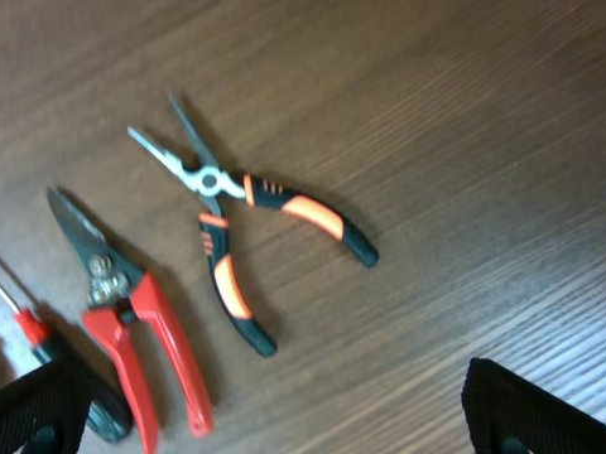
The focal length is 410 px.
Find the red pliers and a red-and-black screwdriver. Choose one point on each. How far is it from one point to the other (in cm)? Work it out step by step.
Red pliers: pixel (125, 296), depth ≈ 24.3 cm
Red-and-black screwdriver: pixel (109, 421), depth ≈ 23.4 cm
Offset in the image plane ≈ 7.1 cm
Depth offset = 24.3 − 23.4 = 0.9 cm
Straight-line distance = √(offset in the image plane² + depth offset²) = √(7.1² + 0.9²) = 7.2 cm
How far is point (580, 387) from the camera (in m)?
0.24
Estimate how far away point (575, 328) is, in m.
0.25
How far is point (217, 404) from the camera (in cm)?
25.1
